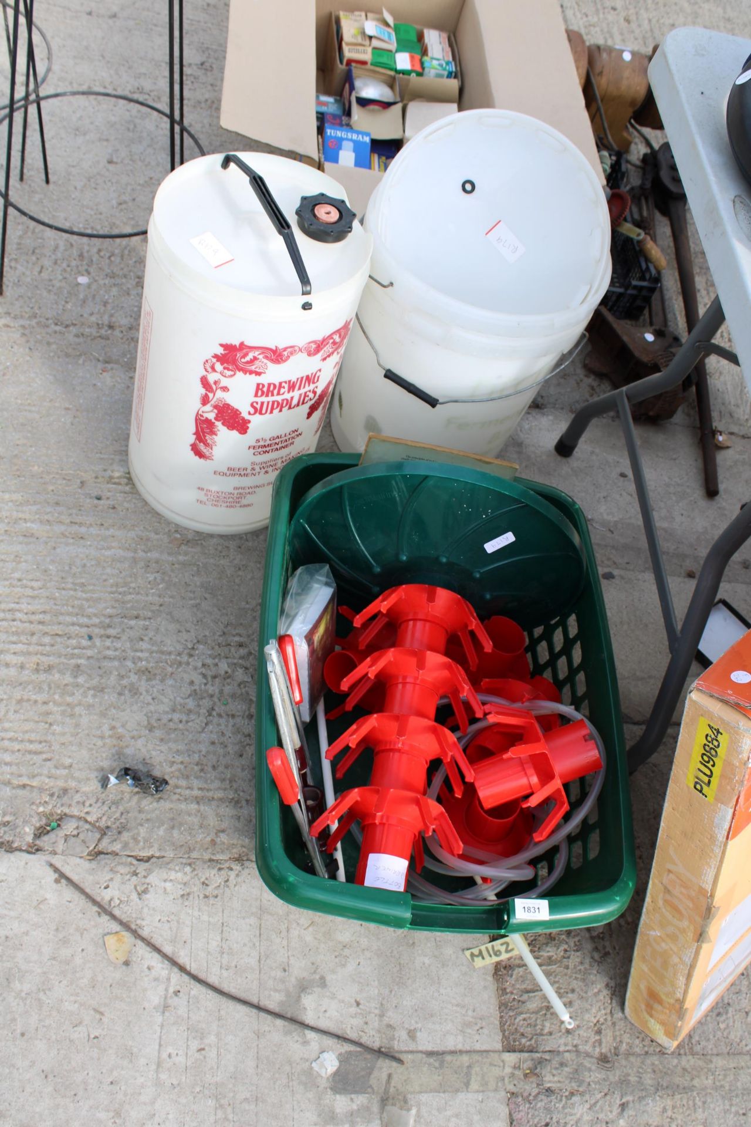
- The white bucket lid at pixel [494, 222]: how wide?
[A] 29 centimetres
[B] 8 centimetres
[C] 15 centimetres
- [A] 29 centimetres
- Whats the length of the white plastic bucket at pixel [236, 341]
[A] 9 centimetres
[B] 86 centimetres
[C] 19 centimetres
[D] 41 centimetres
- [D] 41 centimetres
